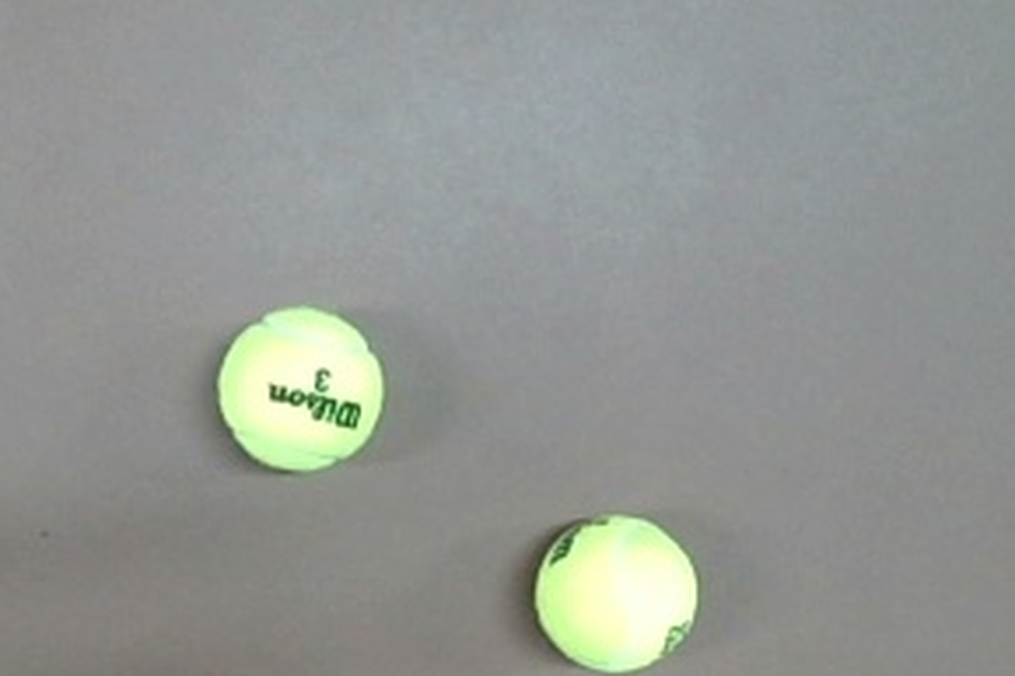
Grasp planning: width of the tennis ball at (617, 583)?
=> about 66mm
